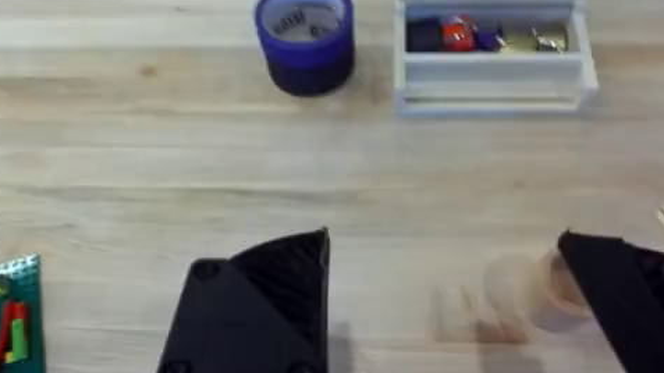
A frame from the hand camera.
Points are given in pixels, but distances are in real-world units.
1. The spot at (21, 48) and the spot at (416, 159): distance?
47.8cm.
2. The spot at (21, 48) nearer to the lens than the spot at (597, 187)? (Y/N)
N.
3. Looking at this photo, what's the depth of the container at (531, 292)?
39.0cm.
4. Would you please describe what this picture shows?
The picture shows a light wood-grain surface seen from above, with a round blue-purple item at the top, a white box holding small colourful objects beside it, a green item with colourful pieces at the left edge, a blurry tan round object at the lower right, and two dark gripper fingers at the bottom.
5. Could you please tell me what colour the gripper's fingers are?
The gripper's fingers are black.
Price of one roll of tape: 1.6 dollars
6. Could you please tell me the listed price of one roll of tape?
1.6 dollars
